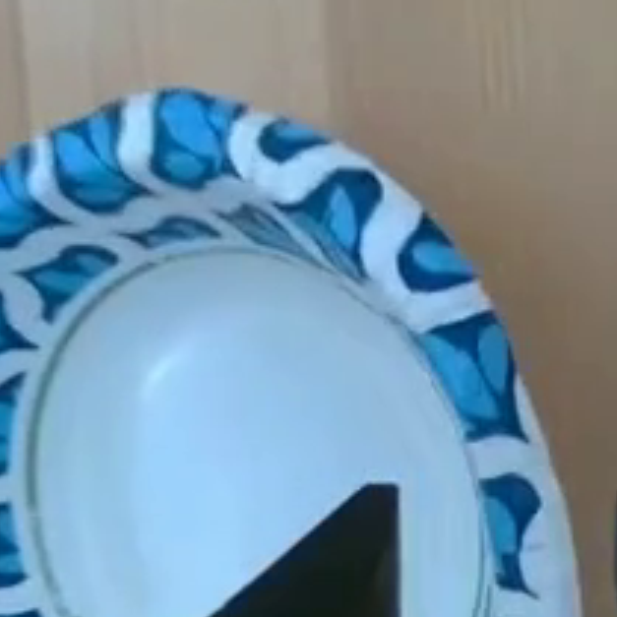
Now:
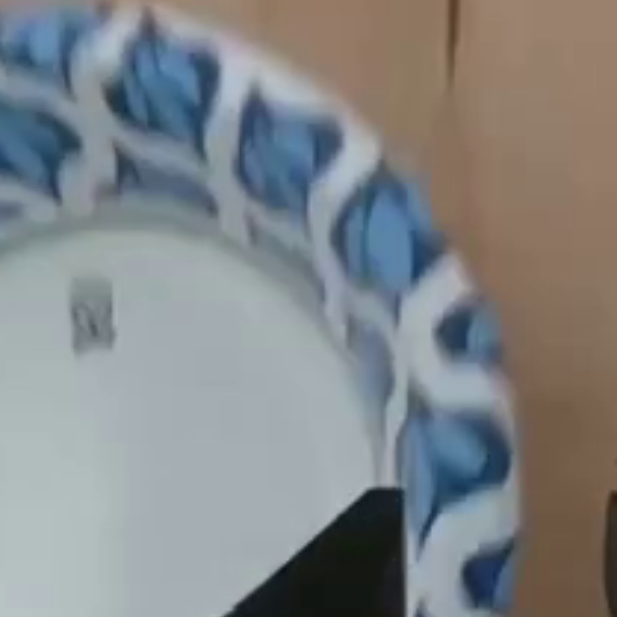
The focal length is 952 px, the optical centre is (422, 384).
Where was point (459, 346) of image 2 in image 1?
moved
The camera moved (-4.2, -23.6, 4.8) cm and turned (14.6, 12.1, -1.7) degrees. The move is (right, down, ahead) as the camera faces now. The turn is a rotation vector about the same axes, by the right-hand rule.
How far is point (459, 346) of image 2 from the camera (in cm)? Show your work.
Same point in image 1: it moved, so can't triangulate
Estimated depth: about 14.8 cm
